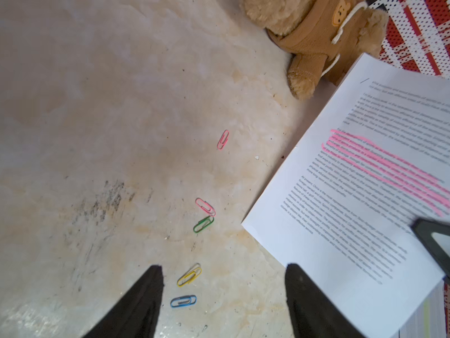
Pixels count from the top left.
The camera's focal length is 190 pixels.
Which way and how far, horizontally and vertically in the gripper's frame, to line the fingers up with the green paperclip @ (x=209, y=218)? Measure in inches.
Left: 0.6 inches, down: 2.6 inches.
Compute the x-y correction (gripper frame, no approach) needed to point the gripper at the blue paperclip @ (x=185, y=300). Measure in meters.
Left: 0.040 meters, down: 0.123 meters.
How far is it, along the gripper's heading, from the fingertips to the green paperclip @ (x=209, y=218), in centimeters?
11.3 centimeters.
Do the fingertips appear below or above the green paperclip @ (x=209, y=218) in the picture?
Below.
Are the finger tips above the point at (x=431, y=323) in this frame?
Yes.
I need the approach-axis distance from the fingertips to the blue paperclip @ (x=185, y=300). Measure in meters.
0.058 meters.
